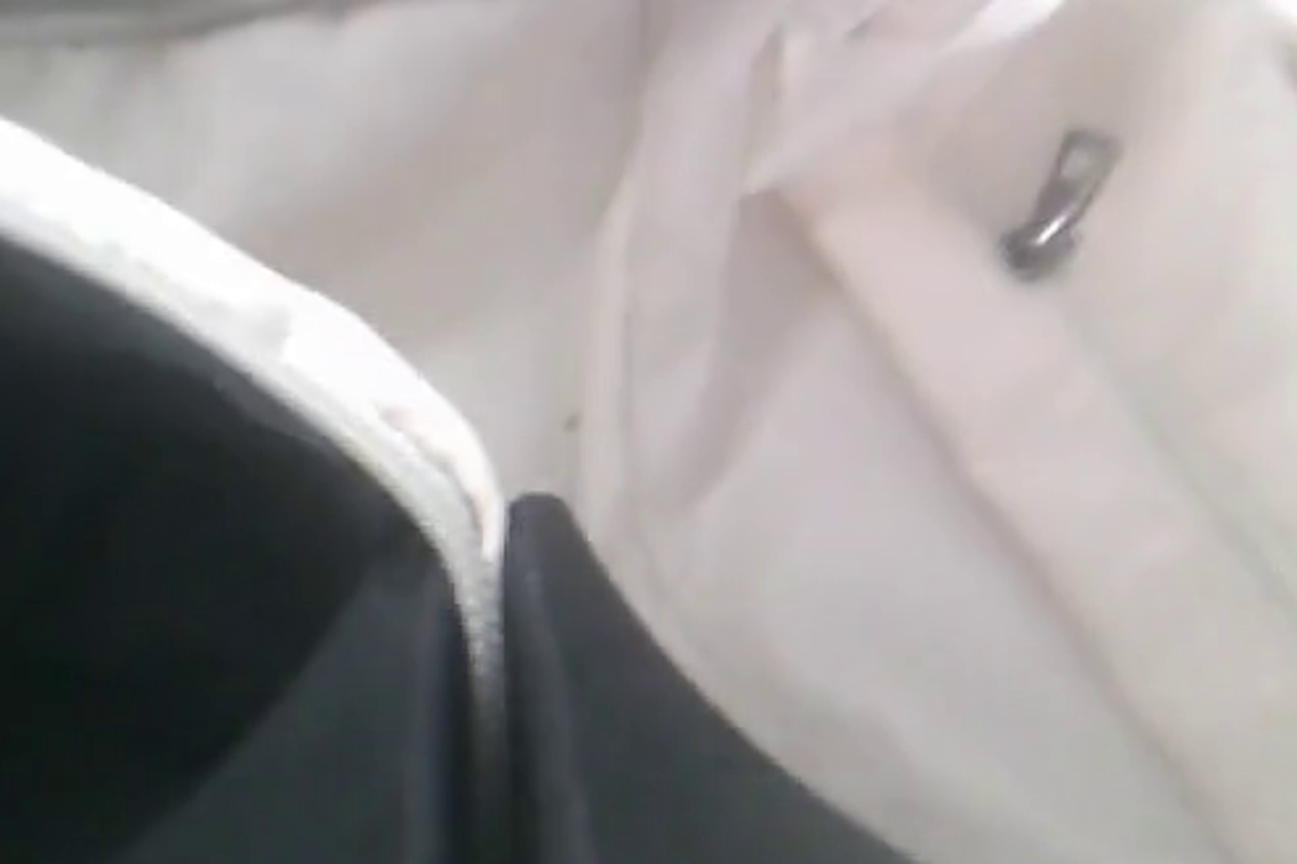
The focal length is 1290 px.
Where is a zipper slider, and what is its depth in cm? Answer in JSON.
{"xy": [1035, 250], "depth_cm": 27.0}
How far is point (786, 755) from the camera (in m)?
0.248
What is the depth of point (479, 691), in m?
0.095
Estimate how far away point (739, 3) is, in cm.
27.0
